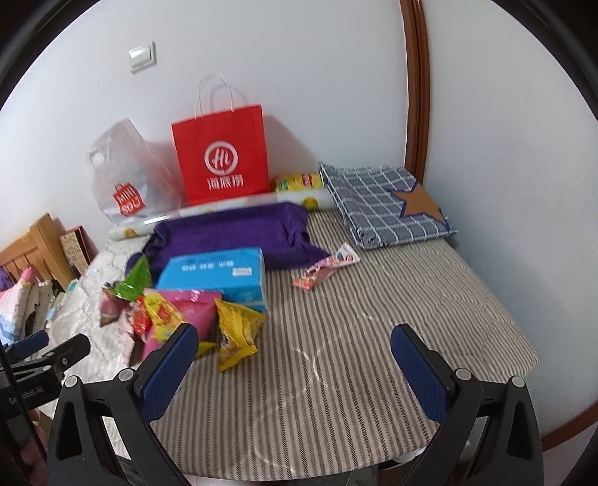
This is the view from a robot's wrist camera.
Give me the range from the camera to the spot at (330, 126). 586 mm.
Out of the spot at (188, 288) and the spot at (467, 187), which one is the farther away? The spot at (467, 187).
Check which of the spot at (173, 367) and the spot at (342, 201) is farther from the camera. The spot at (342, 201).
